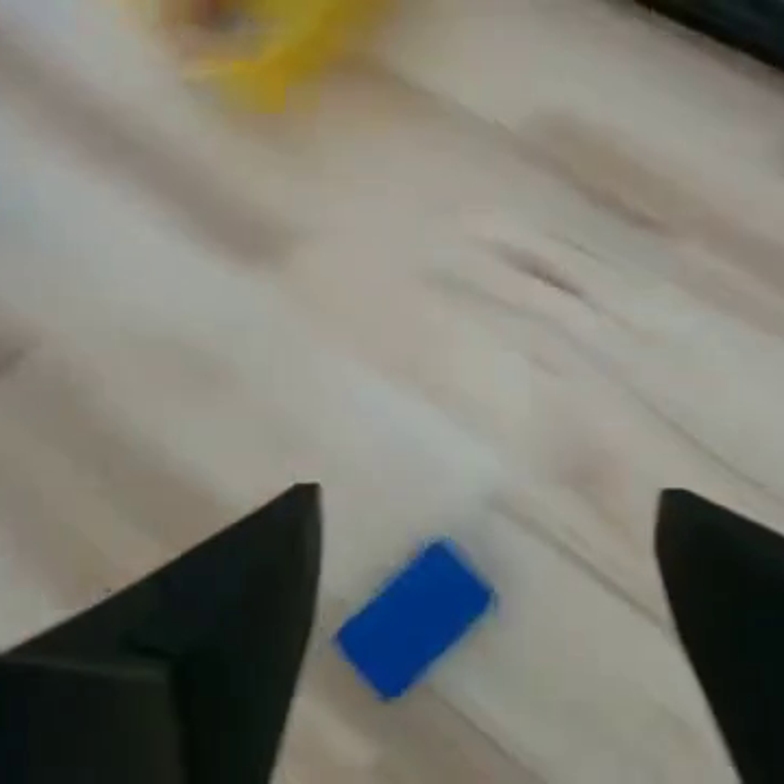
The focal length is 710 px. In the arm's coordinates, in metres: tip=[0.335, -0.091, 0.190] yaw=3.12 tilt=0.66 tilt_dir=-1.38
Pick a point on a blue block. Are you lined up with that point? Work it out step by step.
Blue block: pixel (412, 621)
Going straight down, the gripper lands at: (526, 570)
Offset right in the image: about -0.047 m
Offset up in the image: about -0.021 m
Image right, in the arm's axes = (cos(yaw), sin(yaw)) = (cos(3.12), sin(3.12)) = (-1.000, 0.022)
Image up, in the arm's axes = (-sin(yaw), cos(yaw)) = (-0.022, -1.000)
Move = offset right * image right + offset up * image up = -0.047 * (-1.000, 0.022) + (-0.021) * (-0.022, -1.000) = (0.047, 0.020) m
Target = tip + move = (0.335, -0.091) + (0.047, 0.020) = (0.382, -0.071) m
Length of the move = sqrt(0.047^2 + 0.020^2) = 0.051 m
Lined up (within 0.02 m)? 0.051 >= 0.02, so no
